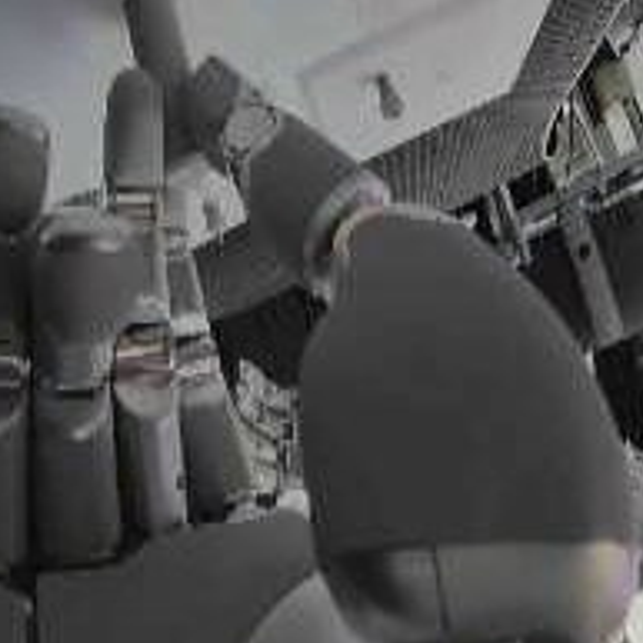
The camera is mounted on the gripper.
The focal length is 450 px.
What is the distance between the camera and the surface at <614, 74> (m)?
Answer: 1.116m
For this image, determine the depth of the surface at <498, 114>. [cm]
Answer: 39.5cm
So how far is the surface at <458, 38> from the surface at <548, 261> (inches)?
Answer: 46.2in
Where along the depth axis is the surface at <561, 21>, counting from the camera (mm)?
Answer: 270mm
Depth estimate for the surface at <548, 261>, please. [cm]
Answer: 124.2cm
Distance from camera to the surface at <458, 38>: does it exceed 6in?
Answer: yep
